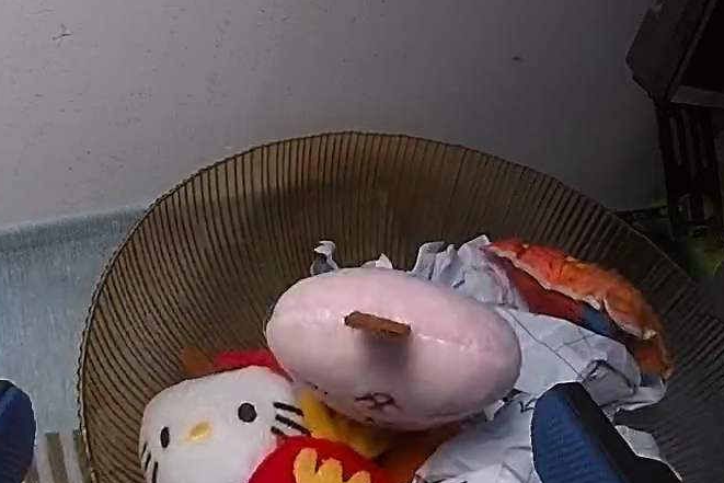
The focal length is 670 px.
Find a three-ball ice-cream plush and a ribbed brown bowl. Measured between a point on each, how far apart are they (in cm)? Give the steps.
Three-ball ice-cream plush: pixel (393, 359), depth ≈ 13.5 cm
Ribbed brown bowl: pixel (108, 347), depth ≈ 19.7 cm
Gap in the image plane ≈ 7.6 cm
Depth gap = 19.7 − 13.5 = 6.2 cm
Total distance = √(gap in the image plane² + depth gap²) = √(7.6² + 6.2²) = 9.8 cm
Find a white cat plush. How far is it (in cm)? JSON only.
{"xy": [206, 457], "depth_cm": 16.2}
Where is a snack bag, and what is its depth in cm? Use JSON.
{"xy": [579, 288], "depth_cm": 22.0}
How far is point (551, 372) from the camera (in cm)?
18.9
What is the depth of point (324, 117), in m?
0.30
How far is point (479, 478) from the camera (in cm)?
14.2
